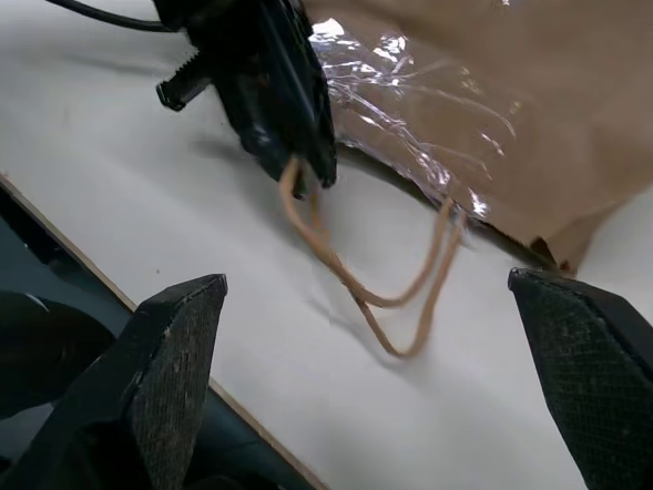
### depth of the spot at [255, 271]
0.188 metres

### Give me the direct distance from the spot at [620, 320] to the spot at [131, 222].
0.194 metres

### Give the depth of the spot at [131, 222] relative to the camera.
0.204 metres

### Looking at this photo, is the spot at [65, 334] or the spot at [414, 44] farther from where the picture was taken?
the spot at [65, 334]

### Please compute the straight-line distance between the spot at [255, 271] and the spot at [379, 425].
0.080 metres

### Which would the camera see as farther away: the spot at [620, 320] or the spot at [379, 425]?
the spot at [379, 425]

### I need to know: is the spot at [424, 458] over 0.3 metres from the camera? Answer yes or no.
no

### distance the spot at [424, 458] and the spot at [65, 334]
0.293 metres

